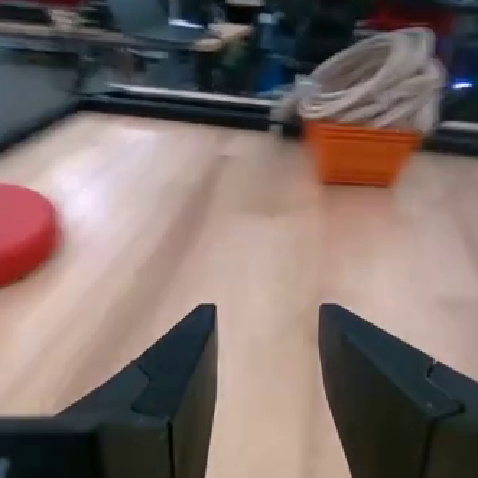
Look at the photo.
Input: Give me the longest visible dimension of the orange basket. Use cm. Reply in plain English.
Output: The length of the orange basket is about 10.4 cm.
